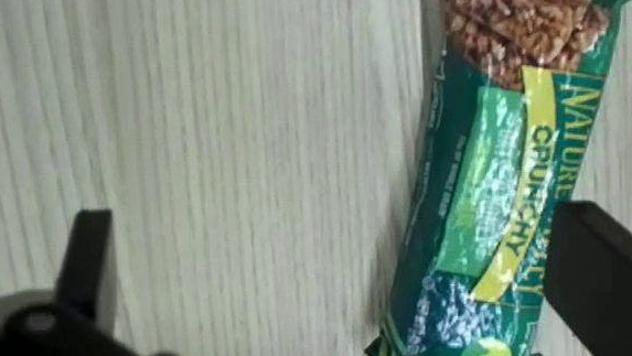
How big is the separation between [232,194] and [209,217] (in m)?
0.01

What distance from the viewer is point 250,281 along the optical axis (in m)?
0.25

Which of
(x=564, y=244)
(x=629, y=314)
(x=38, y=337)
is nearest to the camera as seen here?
(x=38, y=337)

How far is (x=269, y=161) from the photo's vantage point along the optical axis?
0.24m

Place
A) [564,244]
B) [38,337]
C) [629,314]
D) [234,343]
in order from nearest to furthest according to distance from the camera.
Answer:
[38,337] < [629,314] < [564,244] < [234,343]

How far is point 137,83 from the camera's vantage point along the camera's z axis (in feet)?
0.76

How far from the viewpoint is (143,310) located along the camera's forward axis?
0.25m

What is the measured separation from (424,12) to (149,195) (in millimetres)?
97

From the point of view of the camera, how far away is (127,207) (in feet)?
0.79

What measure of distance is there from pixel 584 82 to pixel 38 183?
6.16 inches

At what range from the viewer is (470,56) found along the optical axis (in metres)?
0.23

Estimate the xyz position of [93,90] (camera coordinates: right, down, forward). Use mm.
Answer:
(-66, -26, 230)

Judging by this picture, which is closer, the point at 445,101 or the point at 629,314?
the point at 629,314

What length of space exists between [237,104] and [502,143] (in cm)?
7.4

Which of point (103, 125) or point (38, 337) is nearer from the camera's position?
point (38, 337)

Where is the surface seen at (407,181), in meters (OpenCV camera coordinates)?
(0.027, 0.001, 0.252)

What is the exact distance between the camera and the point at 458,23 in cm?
22.6

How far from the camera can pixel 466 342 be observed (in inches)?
9.57

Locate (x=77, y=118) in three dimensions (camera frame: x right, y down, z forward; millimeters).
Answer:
(-71, -18, 231)

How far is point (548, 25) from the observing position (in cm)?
22.6

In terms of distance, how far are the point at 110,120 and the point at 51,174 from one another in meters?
0.03

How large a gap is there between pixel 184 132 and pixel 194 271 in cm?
4.4
